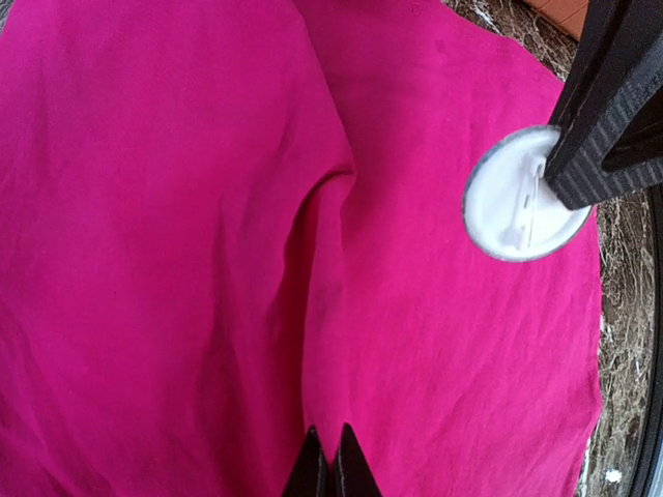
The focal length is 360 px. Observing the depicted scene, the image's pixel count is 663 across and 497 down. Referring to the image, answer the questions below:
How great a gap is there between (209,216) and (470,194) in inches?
3.54

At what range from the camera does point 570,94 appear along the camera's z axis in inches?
2.74

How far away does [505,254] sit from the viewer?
0.10 m

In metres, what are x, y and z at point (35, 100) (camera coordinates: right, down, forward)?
(-0.134, -0.070, 0.118)

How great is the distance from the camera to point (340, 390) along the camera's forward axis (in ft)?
0.38

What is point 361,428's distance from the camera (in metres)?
0.12

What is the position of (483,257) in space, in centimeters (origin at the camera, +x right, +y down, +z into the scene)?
(7.5, 0.3, 15.4)

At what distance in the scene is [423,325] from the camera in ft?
0.46

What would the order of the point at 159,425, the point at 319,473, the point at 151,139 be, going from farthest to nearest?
1. the point at 151,139
2. the point at 159,425
3. the point at 319,473

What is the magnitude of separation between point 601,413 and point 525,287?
0.370ft

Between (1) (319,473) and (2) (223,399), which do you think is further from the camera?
(2) (223,399)

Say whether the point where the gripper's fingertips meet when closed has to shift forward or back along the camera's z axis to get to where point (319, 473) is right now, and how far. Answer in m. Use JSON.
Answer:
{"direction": "back", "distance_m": 0.025}

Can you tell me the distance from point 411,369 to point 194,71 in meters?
0.16

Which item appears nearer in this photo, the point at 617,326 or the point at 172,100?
the point at 172,100

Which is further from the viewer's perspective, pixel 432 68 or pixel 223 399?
pixel 432 68

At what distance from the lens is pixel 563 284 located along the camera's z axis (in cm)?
16.4

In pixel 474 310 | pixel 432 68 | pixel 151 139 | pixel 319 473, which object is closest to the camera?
pixel 319 473

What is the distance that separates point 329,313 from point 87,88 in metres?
0.14

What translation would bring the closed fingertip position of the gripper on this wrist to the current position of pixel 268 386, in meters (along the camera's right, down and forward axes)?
(-0.021, -0.007, 0.023)

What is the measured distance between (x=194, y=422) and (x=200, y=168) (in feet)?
0.31

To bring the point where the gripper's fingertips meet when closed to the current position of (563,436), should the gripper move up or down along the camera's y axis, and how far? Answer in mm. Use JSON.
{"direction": "down", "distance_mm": 45}

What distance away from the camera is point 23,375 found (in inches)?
3.78

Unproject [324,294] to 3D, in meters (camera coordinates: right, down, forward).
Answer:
(0.001, 0.016, 0.124)

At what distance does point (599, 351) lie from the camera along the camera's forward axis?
0.546 ft

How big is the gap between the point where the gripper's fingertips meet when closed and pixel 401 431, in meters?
0.05

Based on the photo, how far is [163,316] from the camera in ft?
0.38

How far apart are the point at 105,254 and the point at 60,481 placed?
92 millimetres
